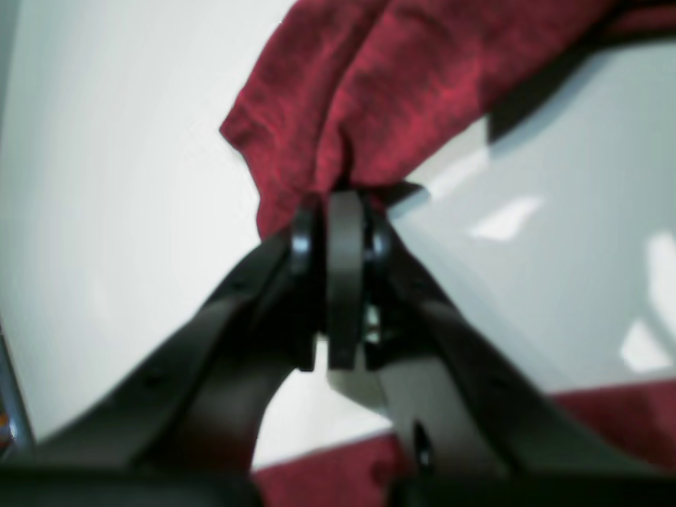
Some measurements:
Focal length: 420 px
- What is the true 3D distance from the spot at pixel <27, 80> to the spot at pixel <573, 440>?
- Approximately 39.9 centimeters.
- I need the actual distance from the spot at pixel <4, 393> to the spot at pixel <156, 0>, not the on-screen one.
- The distance is about 52.7 centimeters.
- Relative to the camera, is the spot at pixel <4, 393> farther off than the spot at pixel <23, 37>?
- yes
